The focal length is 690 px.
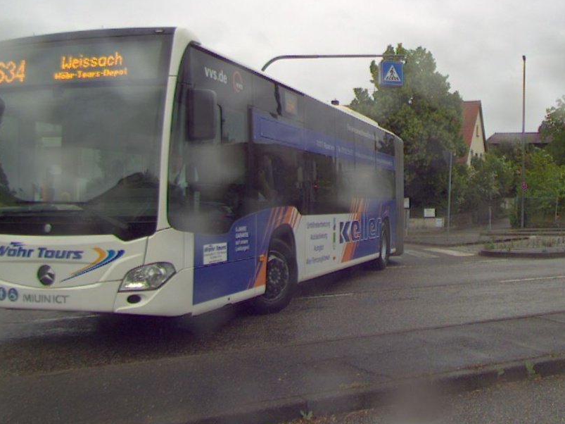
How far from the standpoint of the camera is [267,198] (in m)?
7.79

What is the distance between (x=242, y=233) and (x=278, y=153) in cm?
159

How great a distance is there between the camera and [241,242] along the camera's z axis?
737 cm

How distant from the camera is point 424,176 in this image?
4367 cm

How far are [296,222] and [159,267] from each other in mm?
2765

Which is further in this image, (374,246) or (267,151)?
(374,246)

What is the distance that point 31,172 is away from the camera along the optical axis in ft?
23.0

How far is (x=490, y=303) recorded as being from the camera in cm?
897

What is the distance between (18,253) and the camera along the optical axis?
697 centimetres

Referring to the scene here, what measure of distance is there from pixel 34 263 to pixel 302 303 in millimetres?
3485

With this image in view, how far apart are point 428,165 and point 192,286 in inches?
1551

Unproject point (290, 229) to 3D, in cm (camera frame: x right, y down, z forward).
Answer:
(12, 21, 927)

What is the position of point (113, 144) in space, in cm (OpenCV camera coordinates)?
(-161, -63, 679)

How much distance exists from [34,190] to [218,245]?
1.90 meters

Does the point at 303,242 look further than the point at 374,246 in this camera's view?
No

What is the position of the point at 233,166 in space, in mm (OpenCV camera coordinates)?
(-463, -423, 6711)

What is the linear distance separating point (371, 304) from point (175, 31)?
405cm

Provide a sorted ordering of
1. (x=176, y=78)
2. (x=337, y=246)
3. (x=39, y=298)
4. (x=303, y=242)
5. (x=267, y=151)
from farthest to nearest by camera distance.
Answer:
(x=337, y=246), (x=303, y=242), (x=267, y=151), (x=39, y=298), (x=176, y=78)

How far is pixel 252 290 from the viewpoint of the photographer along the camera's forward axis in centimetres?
756

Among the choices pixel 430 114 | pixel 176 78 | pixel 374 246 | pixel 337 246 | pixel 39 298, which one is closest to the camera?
pixel 176 78

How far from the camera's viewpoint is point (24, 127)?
6749 millimetres

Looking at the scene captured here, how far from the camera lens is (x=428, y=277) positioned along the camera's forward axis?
37.5ft

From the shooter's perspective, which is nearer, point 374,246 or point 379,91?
point 374,246
